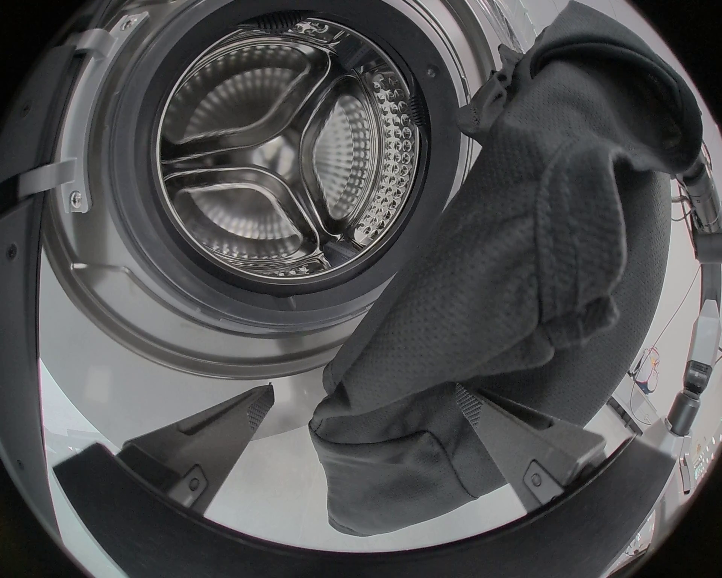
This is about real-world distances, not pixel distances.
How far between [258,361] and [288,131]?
384mm

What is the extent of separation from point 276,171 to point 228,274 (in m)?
0.265

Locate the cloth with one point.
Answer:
(481,301)

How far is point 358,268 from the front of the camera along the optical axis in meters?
0.272

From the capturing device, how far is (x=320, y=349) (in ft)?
0.766

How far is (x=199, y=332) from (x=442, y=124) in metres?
0.318

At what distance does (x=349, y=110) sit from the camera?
327mm

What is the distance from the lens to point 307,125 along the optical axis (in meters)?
0.297

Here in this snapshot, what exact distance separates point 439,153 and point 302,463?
54.5 centimetres

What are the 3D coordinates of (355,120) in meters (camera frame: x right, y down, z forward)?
(-0.011, -0.369, 0.344)

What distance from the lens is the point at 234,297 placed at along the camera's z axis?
0.148 metres

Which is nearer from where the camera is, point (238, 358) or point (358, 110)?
point (238, 358)

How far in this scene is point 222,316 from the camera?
13.9cm

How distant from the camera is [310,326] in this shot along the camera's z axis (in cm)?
19.8

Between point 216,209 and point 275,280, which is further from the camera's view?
point 216,209

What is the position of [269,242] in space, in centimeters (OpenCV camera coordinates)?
(-20.3, -10.3, 40.7)

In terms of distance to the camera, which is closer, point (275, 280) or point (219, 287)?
point (219, 287)

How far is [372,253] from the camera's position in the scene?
278mm
